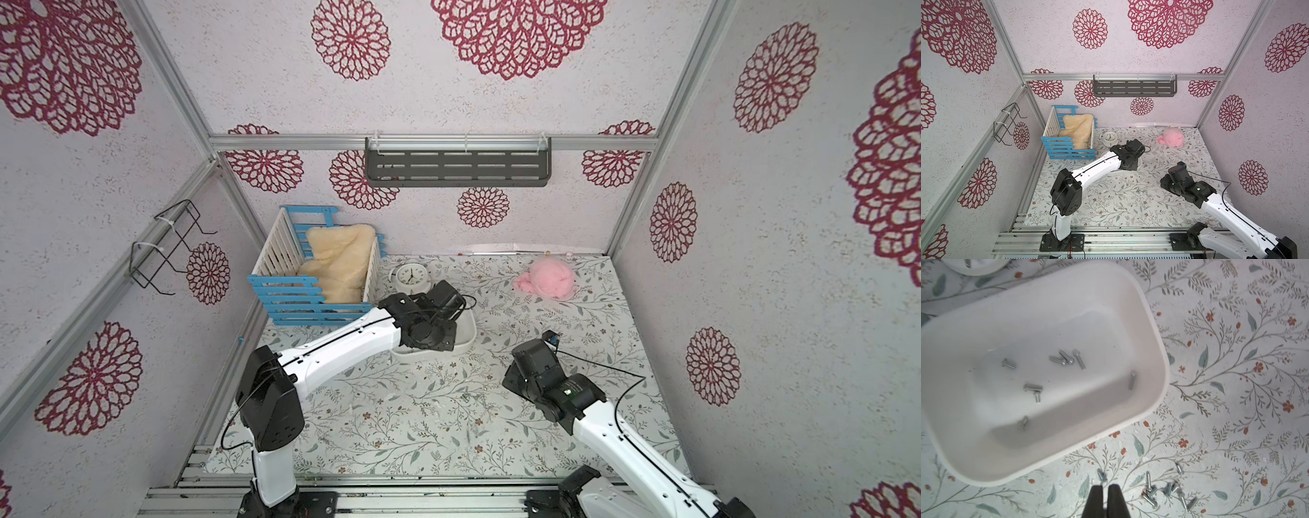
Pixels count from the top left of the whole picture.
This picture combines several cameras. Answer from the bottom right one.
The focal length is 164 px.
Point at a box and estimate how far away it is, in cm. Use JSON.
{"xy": [1161, 362], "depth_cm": 18.3}
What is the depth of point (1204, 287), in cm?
24.2
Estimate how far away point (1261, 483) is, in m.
0.25
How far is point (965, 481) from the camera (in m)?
0.15
